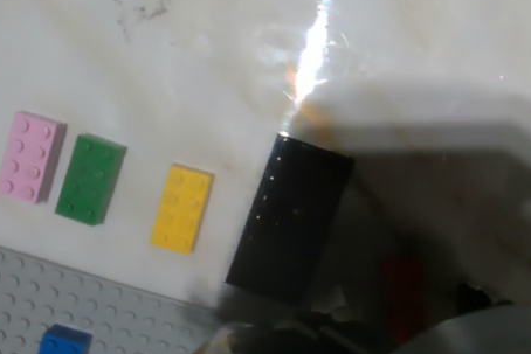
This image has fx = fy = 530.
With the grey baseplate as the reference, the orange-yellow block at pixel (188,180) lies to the right in the picture.
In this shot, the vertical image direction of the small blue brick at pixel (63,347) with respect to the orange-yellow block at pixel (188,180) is down.
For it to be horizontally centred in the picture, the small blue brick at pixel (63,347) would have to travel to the right.
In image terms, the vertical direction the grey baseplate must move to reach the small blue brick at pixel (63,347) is down.
